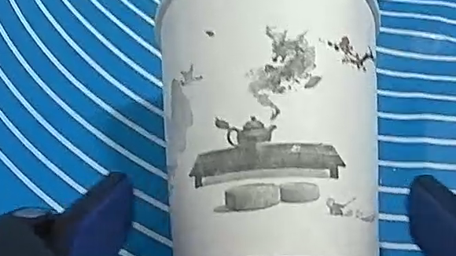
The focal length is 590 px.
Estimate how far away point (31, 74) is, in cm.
20.7
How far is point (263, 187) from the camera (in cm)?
12.5
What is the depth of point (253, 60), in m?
0.137
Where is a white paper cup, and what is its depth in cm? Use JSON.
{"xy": [265, 40], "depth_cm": 13.9}
